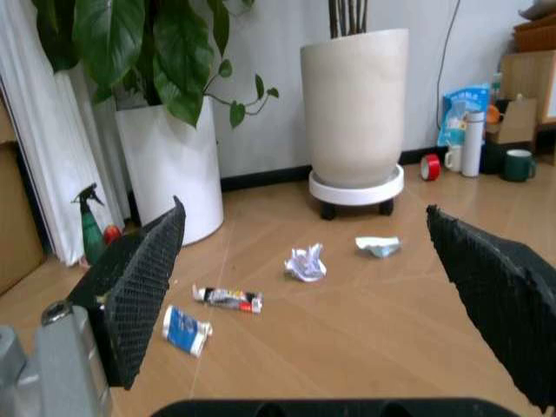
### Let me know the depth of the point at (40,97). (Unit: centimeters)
96.7cm

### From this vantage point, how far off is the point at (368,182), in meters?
1.037m

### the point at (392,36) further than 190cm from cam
no

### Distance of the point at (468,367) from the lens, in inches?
21.1in

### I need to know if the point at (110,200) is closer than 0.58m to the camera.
no

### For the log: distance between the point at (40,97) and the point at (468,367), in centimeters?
137.5cm

